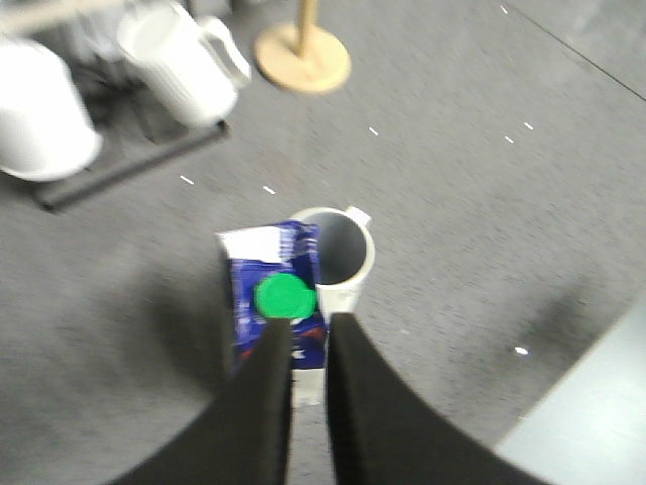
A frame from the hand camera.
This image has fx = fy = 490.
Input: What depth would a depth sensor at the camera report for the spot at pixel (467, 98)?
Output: Roughly 69.8 cm.
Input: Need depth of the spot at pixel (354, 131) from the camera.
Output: 65.2 cm or so.
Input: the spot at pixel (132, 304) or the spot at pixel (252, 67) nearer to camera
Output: Should be the spot at pixel (132, 304).
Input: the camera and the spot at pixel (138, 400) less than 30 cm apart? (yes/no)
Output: no
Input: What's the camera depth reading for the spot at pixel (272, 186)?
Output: About 59.9 cm.
